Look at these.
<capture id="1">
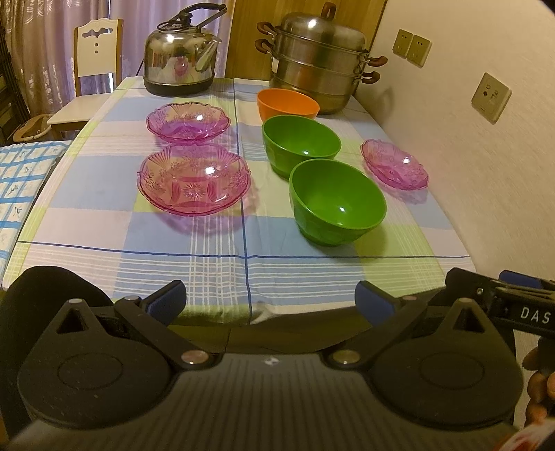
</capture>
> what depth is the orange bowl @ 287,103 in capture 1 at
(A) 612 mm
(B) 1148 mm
(A)
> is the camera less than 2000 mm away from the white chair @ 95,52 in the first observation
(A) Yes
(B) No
(A)
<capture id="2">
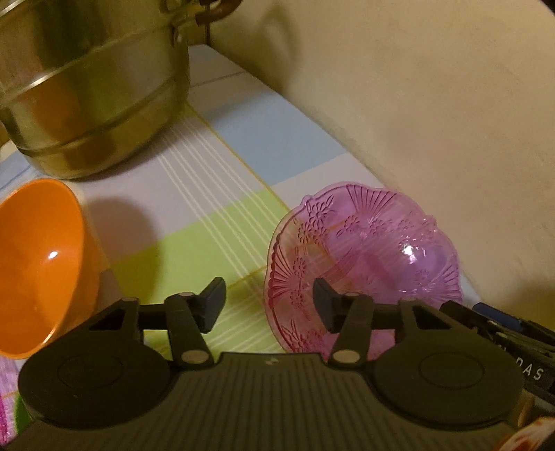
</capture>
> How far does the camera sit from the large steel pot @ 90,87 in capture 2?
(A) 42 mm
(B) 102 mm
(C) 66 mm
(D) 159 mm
(D)
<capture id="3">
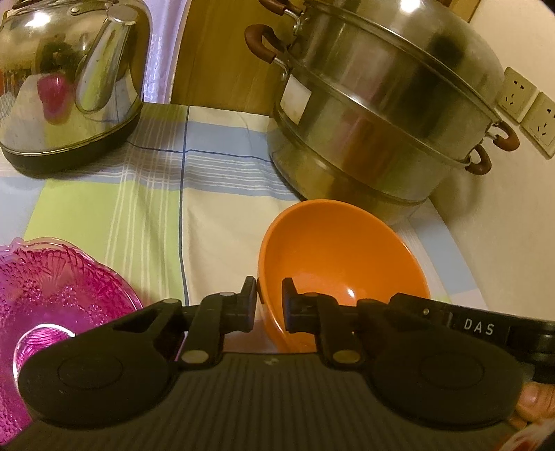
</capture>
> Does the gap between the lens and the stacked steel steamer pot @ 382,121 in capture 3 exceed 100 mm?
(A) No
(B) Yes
(B)
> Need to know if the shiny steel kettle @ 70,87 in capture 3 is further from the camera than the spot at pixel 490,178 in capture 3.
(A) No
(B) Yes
(A)
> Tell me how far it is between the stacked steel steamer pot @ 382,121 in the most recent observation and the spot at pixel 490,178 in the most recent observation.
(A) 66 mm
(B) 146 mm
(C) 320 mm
(C)
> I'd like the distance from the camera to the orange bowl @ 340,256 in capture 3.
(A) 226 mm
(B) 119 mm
(A)
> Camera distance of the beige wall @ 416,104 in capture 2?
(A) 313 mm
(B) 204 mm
(B)
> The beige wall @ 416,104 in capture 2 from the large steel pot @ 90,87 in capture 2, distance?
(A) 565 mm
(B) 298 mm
(B)
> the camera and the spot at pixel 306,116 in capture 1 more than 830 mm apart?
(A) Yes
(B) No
(B)
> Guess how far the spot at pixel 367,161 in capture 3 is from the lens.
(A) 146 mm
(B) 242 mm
(B)
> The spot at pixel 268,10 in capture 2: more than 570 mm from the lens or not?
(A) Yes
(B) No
(B)
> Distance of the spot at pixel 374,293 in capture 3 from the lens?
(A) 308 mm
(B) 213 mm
(B)
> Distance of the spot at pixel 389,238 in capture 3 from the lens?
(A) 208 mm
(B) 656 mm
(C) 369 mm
(A)
